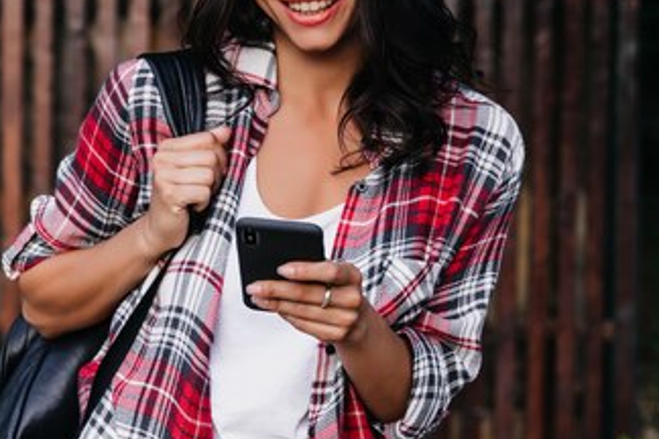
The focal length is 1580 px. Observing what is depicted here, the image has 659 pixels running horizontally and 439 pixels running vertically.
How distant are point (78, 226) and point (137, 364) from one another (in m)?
0.22

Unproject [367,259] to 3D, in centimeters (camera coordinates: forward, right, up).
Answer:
(221, 5, -6)

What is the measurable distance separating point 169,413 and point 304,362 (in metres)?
0.20

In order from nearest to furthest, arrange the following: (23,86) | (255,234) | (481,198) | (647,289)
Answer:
(255,234) < (481,198) < (23,86) < (647,289)

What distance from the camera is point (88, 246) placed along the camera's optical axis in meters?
2.27

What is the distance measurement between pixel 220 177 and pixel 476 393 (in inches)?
117

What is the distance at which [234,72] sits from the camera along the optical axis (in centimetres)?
232

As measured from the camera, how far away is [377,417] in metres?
2.24

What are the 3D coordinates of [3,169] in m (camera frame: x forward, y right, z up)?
(4.86, -1.00, 0.15)

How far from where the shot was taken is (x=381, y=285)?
2206mm

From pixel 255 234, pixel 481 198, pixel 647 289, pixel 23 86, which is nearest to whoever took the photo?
pixel 255 234

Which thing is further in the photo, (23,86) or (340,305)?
(23,86)

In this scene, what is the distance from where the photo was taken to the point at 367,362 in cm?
212

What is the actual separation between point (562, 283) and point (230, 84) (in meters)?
2.81

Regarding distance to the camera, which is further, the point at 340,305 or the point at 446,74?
the point at 446,74

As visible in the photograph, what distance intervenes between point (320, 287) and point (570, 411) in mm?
3144

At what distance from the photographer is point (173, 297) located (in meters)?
2.19

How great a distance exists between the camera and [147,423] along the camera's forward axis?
2.19 m

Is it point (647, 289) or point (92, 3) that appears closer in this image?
point (92, 3)

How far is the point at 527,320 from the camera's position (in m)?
4.97

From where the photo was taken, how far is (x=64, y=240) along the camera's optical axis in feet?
7.43

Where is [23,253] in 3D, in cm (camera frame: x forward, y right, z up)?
(230, -44, -5)

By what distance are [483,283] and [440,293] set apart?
2.6 inches
